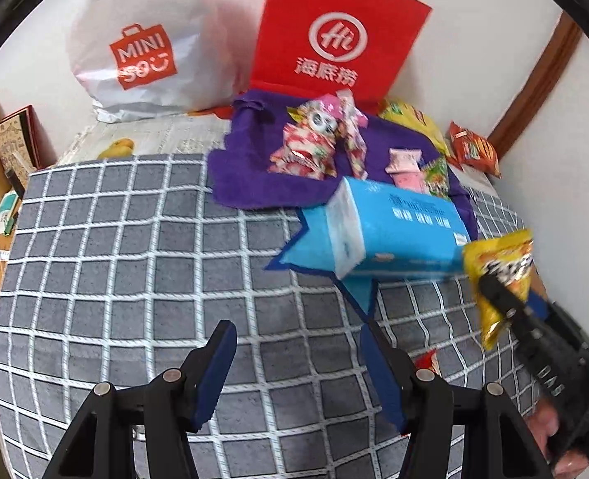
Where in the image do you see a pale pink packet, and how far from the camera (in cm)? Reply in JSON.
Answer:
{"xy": [406, 168], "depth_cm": 33.0}

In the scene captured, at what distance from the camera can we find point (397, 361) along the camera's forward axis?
0.08 m

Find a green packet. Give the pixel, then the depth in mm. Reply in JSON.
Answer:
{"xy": [437, 176], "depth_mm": 319}

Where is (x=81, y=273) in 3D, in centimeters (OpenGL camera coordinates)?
(-19.6, -2.6, -17.2)

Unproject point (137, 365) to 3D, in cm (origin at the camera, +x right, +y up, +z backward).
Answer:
(-12.0, -9.3, -14.8)

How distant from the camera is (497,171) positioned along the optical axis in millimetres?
515

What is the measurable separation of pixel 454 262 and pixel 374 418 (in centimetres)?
16.8

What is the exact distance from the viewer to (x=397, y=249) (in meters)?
0.20

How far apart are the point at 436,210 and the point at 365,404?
0.663 ft

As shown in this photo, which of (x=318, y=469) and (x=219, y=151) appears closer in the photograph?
(x=318, y=469)

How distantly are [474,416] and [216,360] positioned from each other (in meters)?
0.10

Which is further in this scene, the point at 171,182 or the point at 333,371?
the point at 171,182

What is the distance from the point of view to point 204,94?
319 millimetres

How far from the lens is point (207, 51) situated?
25.9cm

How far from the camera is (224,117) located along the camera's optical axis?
345 millimetres

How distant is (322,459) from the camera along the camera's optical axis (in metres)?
0.14

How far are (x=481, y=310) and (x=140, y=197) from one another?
327 mm

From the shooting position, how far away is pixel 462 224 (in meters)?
0.24
